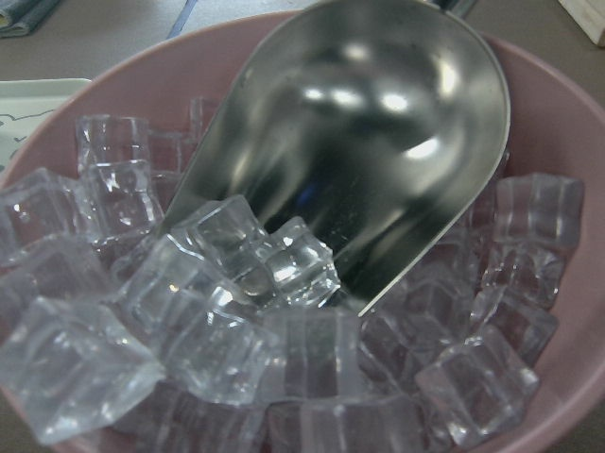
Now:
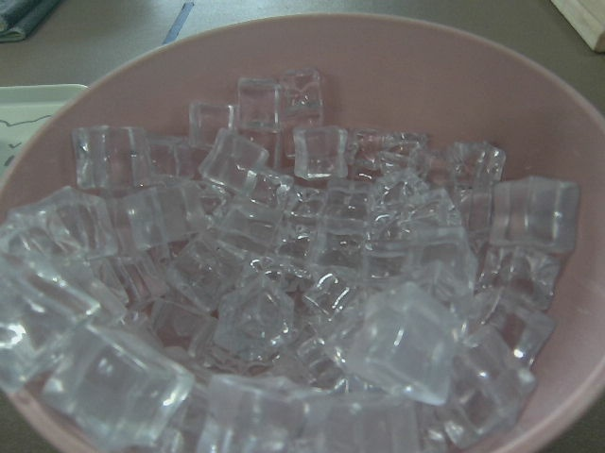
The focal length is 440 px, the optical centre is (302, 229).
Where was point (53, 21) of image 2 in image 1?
[57, 16]
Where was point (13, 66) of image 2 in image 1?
[17, 61]
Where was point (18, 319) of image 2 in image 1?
moved
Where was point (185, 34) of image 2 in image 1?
[189, 29]
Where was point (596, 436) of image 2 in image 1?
[598, 435]
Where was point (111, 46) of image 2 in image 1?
[114, 41]
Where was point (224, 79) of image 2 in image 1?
[226, 74]
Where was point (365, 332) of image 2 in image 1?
moved
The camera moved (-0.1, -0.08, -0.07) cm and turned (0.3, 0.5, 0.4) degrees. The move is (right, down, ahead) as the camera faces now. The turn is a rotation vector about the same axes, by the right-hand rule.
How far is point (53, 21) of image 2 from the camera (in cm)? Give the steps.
Same point in image 1: (57, 16)
Lens distortion: small
Corrected for the turn = (57, 16) rotated by (-0.3, -0.5, -0.4) degrees = (51, 20)
Disparity in x = 51 - 53 = -2 px, too small to triangulate
Depth by eye ≈ 45.2 cm
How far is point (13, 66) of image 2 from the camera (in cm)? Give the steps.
Same point in image 1: (17, 61)
Lens distortion: small
Corrected for the turn = (17, 61) rotated by (-0.3, -0.5, -0.4) degrees = (11, 65)
Disparity in x = 11 - 13 = -2 px, too small to triangulate
Depth by eye ≈ 39.8 cm
